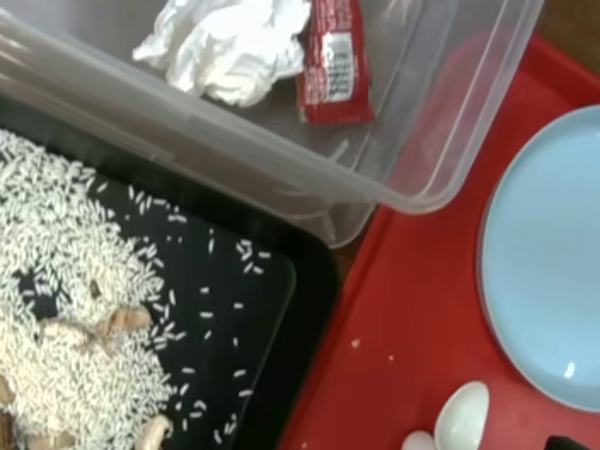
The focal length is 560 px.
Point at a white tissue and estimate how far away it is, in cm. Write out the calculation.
Pixel: (222, 41)
Edges: (150, 34), (297, 34)
Size in pixels = 297 - 150 = 147 px
Real size ~ 6.8 cm
Depth = focal length * real size / size in pixels = 560 * 6.8 / 147 = 25.9 cm
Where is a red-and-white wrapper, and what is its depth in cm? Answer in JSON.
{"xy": [334, 79], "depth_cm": 28.0}
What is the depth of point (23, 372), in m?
0.268
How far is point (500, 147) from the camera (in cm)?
33.4
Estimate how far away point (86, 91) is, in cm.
26.9
